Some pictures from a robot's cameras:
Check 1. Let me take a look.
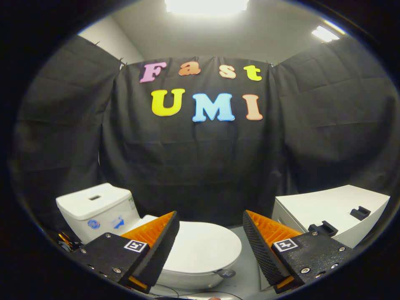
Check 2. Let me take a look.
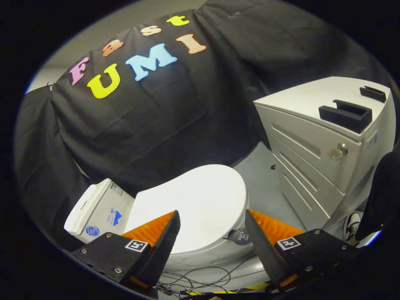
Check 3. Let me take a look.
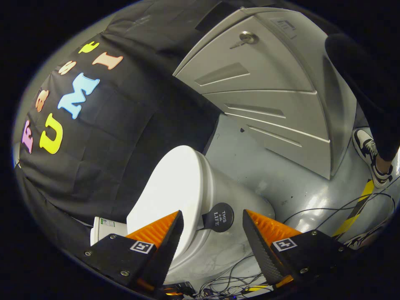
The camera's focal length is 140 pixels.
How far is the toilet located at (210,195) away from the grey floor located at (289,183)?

I get 40.8 centimeters.

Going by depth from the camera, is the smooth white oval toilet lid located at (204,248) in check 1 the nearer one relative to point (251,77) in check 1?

Yes.

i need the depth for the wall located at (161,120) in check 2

About 94.9 centimeters.

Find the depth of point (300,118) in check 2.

That's 17.7 centimeters.

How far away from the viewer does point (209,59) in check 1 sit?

Close to 123.8 centimeters.

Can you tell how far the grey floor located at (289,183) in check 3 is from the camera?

Depth: 42.0 centimeters.

